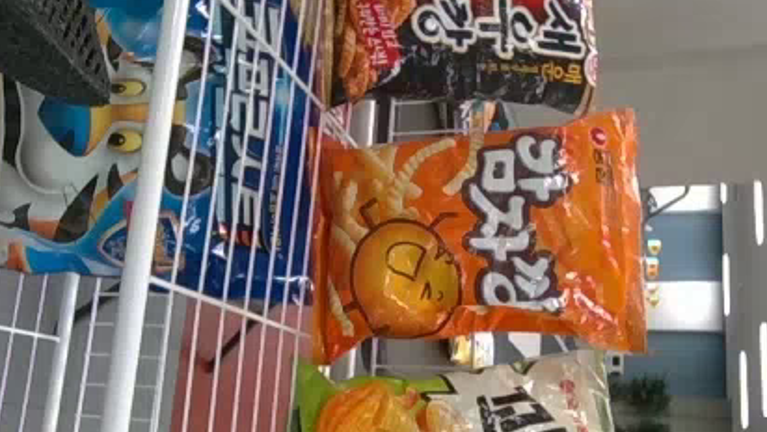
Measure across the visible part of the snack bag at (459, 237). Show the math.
Actual span ≈ 21.5 cm
Opposite edges: (314, 242), (639, 231)
Span in the image = sqrt((639 - 314)^2 + (242 - 231)^2) = 325 px
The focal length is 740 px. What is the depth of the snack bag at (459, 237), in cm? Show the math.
Depth = focal length * actual span / span in the image = 740 * 21.5 / 325 = 49.0 cm
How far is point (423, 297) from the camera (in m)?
0.464
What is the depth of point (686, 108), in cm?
181.3
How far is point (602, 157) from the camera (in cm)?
48.8
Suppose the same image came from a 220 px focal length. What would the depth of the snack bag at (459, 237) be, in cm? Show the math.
Depth = focal length * actual span / span in the image = 220 * 21.5 / 325 = 14.6 cm
